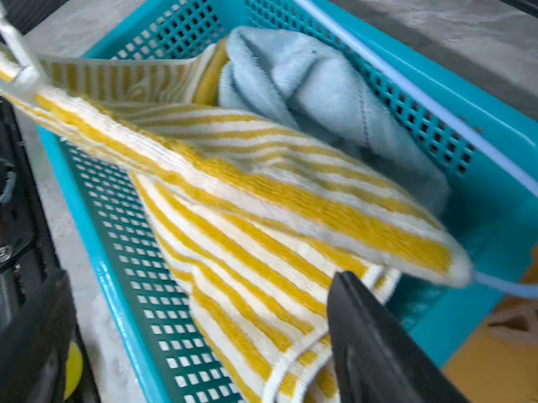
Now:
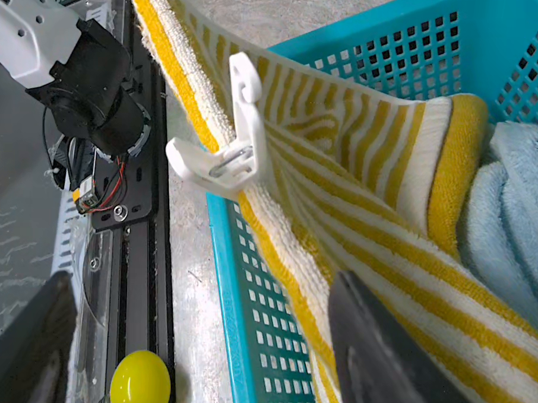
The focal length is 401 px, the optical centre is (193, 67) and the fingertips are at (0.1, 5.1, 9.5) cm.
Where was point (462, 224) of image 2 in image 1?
[216, 100]
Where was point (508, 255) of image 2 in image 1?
[240, 102]
